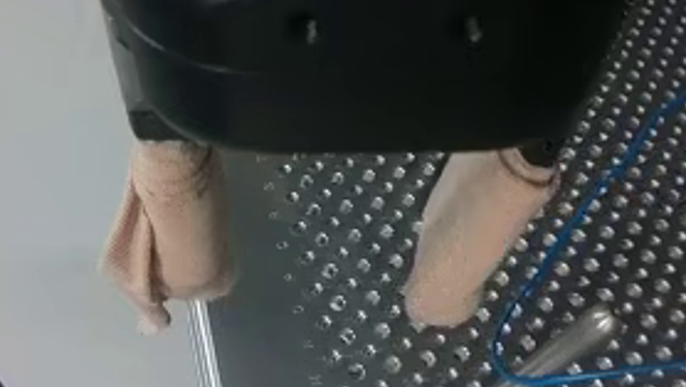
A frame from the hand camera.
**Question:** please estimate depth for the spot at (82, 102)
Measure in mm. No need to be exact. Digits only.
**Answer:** 474

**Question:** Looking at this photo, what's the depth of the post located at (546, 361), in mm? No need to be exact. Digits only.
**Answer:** 288

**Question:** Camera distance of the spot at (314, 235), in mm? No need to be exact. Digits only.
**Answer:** 430

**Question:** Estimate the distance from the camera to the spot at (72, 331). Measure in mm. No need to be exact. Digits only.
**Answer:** 379

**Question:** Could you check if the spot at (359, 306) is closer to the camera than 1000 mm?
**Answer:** yes

